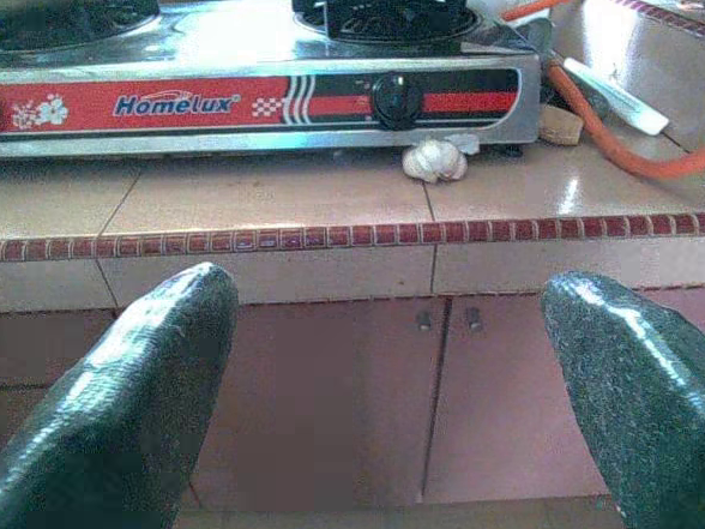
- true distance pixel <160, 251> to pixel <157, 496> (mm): 351
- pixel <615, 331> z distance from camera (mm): 76
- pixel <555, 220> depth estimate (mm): 395
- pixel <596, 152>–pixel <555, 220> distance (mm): 131
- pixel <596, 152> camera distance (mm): 475
